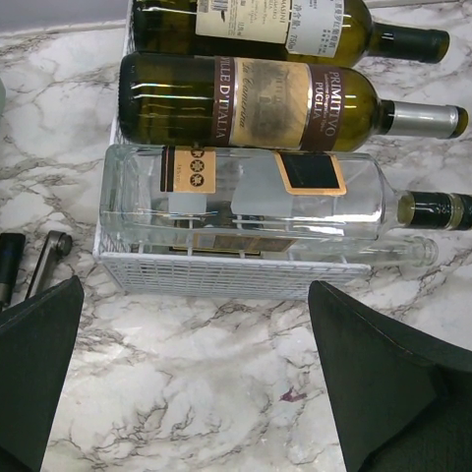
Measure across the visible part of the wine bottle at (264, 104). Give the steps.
Real size ≈ 28.9 cm
Endpoints: (119, 97), (466, 114)
Size in pixels = √((466 - 119)² + (114 - 97)²) = 347 px
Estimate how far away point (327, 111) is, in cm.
29.3
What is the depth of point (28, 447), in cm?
10.7
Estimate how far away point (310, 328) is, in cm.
41.2
